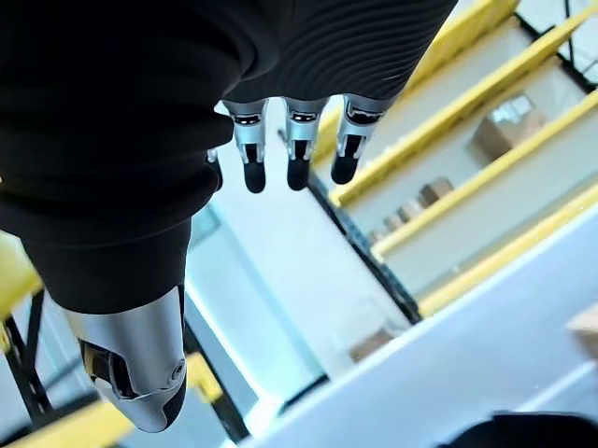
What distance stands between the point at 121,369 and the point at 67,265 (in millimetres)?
36

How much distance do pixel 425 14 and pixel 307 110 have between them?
65mm

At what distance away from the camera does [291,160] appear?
0.605 feet

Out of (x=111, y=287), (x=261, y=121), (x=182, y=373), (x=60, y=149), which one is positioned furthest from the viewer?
(x=261, y=121)

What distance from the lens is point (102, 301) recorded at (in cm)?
7.0

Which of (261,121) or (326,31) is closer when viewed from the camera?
(326,31)

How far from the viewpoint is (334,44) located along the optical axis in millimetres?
72

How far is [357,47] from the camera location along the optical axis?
7.4 cm

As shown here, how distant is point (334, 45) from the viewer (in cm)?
7.3

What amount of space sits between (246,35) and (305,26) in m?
0.022

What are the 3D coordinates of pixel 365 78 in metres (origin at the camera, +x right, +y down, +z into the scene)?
(0.024, -0.048, 0.090)

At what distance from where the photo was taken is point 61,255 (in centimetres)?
6.1

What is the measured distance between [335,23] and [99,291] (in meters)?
0.081

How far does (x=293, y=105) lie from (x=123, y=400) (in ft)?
0.406

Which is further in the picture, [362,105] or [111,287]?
[362,105]

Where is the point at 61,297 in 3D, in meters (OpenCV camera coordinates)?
(-0.053, 0.014, 0.069)

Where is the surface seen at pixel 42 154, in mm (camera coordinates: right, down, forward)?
(-38, -13, 46)

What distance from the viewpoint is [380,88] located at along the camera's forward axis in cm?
9.6

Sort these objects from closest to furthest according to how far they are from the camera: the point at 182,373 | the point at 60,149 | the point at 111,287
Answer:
the point at 60,149 < the point at 111,287 < the point at 182,373

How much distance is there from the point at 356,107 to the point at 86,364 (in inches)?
5.11

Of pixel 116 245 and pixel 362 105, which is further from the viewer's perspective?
pixel 362 105

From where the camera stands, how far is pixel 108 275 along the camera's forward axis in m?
0.066

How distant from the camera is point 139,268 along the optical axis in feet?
0.221
